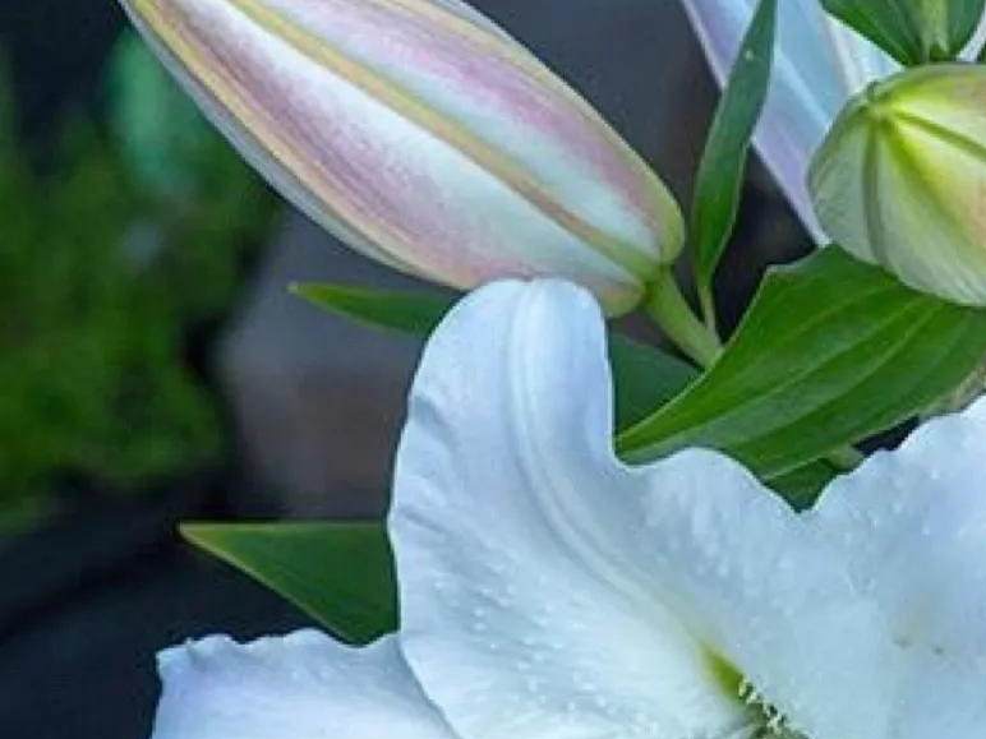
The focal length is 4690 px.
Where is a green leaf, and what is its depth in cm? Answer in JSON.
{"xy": [431, 308], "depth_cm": 82.4}
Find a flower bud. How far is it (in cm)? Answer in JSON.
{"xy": [934, 183], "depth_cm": 67.9}
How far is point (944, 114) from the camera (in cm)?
67.5
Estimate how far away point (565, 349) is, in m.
0.69
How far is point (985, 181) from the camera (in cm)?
68.3
